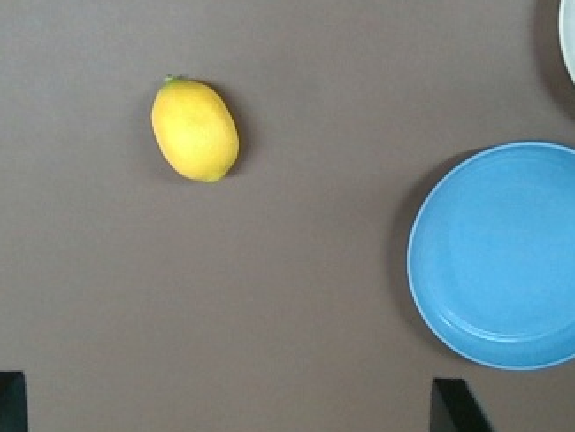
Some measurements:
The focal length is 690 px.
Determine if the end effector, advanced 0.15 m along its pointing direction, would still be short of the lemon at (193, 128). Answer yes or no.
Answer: Yes
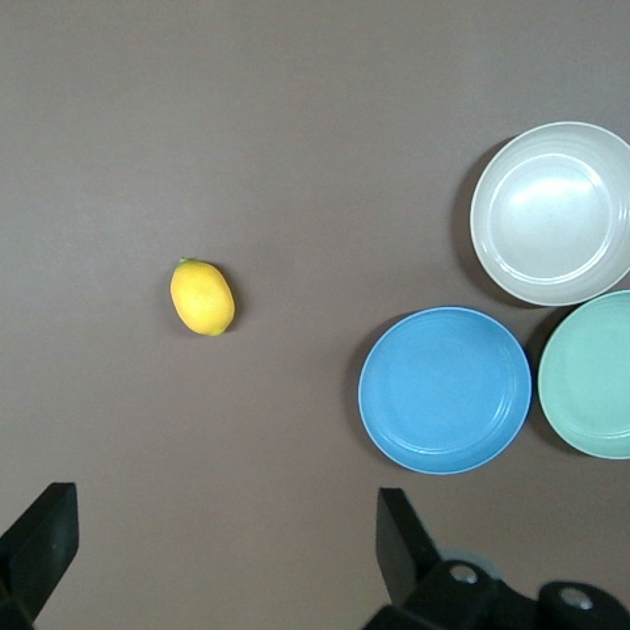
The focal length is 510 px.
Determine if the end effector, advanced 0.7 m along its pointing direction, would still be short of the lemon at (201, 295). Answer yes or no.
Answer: No
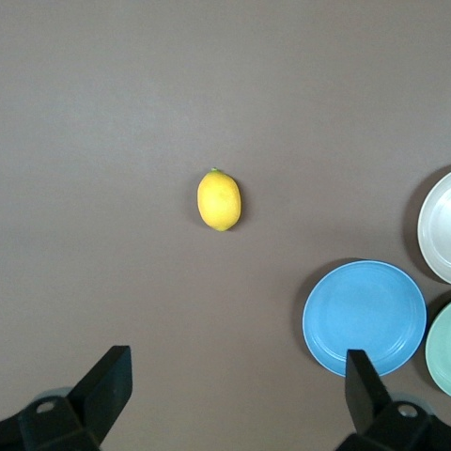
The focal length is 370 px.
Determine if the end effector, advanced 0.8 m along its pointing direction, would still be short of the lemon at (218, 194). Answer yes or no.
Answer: No
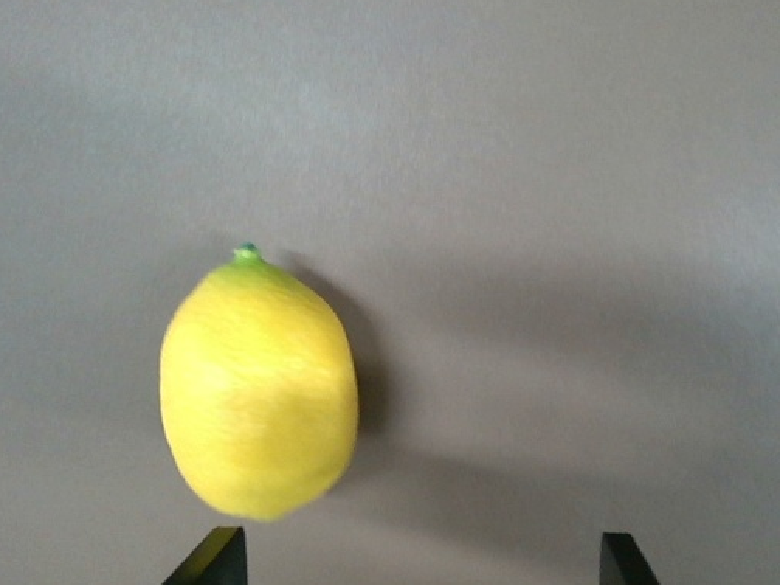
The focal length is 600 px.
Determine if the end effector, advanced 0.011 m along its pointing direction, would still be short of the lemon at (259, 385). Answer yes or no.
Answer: Yes
